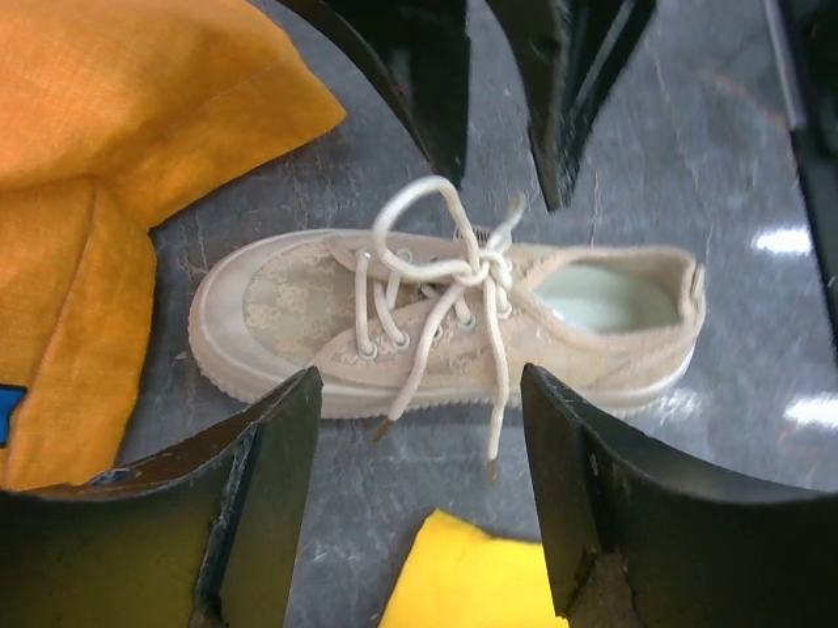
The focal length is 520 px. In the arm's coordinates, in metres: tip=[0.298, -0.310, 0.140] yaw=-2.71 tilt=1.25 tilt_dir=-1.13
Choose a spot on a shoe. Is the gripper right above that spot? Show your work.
Shoe: at (409, 321)
Where the gripper would land: (429, 440)
Offset right in the image ≈ -0.008 m
Offset up in the image ≈ 0.044 m
Image right, in the arm's axes = (cos(yaw), sin(yaw)) = (cos(-2.71), sin(-2.71)) = (-0.908, -0.418)
Image up, in the arm's axes = (-sin(yaw), cos(yaw)) = (0.418, -0.908)
Move = offset right × image right + offset up × image up = -0.008 × (-0.908, -0.418) + 0.044 × (0.418, -0.908) = (0.026, -0.037) m
Target = tip + move = (0.298, -0.310) + (0.026, -0.037) = (0.324, -0.347) m
Length of the move = √(0.026² + (-0.037)²) = 0.045 m
Lined up (within 0.02 m)? 0.045 ≥ 0.02, so no
